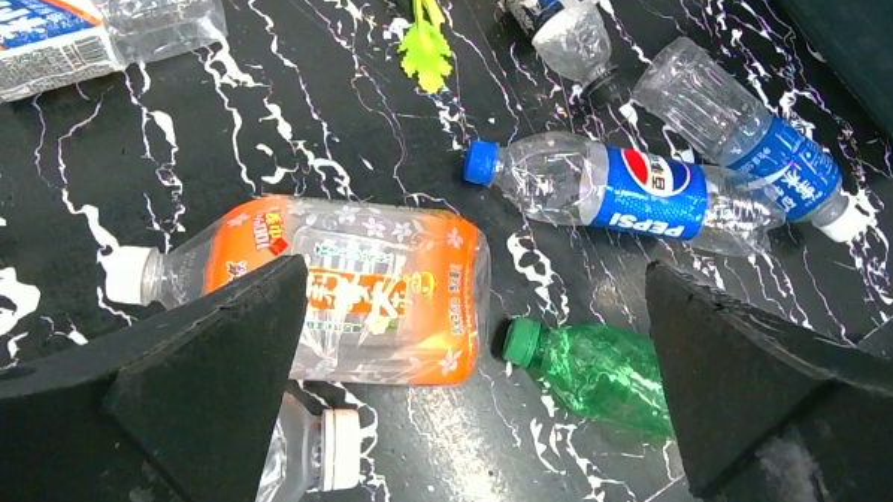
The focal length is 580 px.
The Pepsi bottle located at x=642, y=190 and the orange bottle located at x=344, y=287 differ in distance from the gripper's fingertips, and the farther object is the Pepsi bottle.
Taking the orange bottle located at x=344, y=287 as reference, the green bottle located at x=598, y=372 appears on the right side in the photo.
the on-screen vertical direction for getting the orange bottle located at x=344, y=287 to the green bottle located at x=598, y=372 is down
